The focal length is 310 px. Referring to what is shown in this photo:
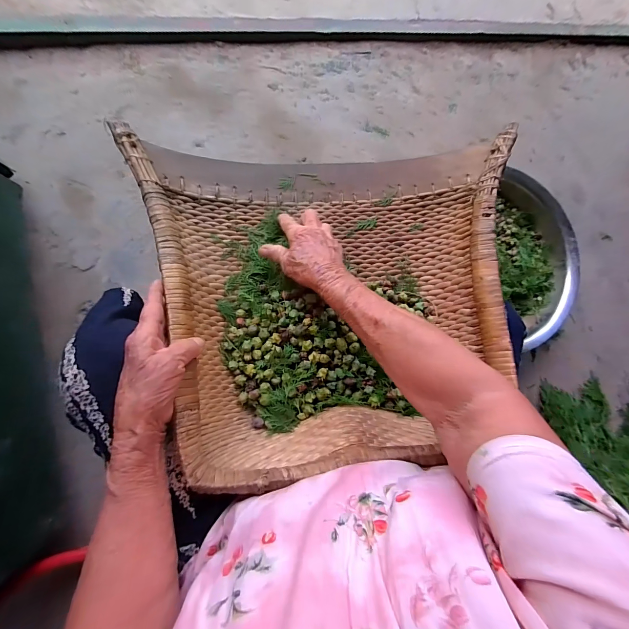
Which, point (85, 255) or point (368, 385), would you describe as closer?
point (368, 385)

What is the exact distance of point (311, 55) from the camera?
816 mm

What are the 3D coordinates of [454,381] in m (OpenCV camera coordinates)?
(0.120, 0.057, 0.262)

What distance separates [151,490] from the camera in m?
0.276

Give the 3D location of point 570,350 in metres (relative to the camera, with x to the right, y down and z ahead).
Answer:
(0.747, 0.105, 0.891)

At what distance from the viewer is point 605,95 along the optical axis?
0.951 metres

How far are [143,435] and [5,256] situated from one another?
21.54 inches

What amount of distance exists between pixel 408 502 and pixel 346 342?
20.4cm

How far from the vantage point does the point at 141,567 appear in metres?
0.256

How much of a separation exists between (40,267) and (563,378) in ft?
4.510

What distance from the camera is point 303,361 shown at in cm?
41.3

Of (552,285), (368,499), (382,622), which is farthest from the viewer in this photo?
(552,285)

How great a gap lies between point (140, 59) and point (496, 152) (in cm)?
85.4

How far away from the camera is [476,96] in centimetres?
89.8

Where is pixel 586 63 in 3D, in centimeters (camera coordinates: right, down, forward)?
(84.6, -78.1, 95.0)

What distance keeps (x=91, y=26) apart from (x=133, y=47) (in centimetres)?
9.5

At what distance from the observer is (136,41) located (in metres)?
0.743

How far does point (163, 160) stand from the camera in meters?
0.399

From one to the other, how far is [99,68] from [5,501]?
93.7cm

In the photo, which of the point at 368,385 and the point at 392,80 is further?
the point at 392,80

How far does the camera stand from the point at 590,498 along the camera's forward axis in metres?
0.186

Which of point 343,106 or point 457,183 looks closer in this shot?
point 457,183

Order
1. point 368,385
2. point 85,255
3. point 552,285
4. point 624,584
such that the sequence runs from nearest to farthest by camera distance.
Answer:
point 624,584 < point 368,385 < point 85,255 < point 552,285
